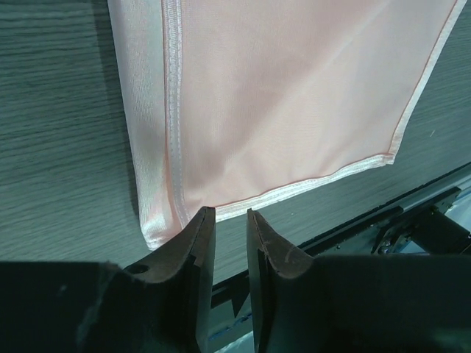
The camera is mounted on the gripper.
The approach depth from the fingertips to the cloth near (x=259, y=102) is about 5.8 centimeters.
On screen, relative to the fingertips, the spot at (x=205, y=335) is lower.
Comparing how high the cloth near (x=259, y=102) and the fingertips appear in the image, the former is higher.
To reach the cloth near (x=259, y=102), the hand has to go right.
